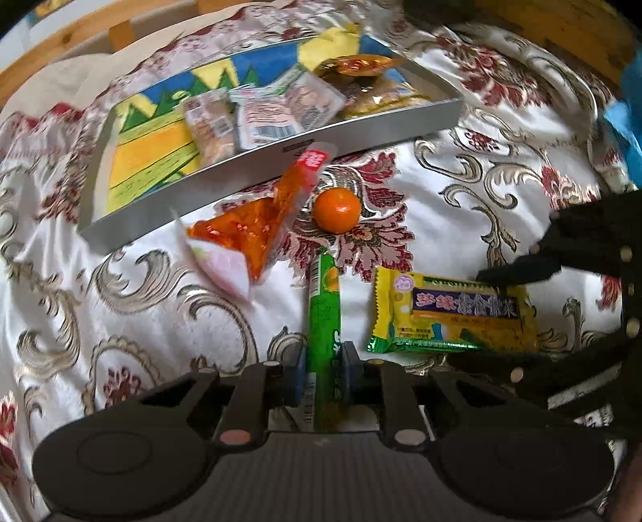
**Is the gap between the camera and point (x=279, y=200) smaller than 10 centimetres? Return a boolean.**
False

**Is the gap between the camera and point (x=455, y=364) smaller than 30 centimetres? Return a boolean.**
True

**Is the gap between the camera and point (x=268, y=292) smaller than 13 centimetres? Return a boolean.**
False

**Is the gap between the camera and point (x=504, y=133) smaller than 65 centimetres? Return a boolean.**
True

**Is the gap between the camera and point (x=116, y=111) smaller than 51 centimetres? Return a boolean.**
True

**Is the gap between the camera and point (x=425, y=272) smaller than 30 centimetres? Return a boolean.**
True

